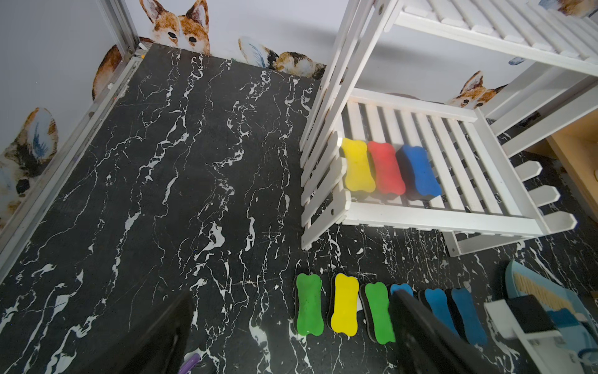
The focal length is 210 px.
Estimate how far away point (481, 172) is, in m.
0.311
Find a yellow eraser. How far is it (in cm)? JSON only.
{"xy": [358, 178], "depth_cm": 23.8}
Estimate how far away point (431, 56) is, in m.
0.516
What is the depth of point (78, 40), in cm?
39.4
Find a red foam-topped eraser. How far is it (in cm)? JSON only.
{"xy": [389, 179], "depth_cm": 24.4}
